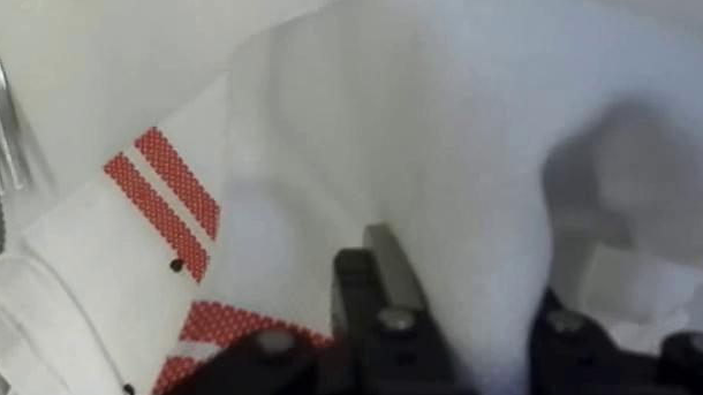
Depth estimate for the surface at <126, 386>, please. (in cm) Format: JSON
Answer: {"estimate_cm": 29.2}
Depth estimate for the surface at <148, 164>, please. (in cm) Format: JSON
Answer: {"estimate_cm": 28.1}
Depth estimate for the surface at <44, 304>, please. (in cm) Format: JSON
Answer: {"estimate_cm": 29.0}
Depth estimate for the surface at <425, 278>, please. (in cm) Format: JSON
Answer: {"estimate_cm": 14.4}
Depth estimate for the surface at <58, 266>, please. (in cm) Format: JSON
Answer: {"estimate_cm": 28.9}
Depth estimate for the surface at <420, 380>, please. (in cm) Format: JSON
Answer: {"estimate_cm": 11.3}
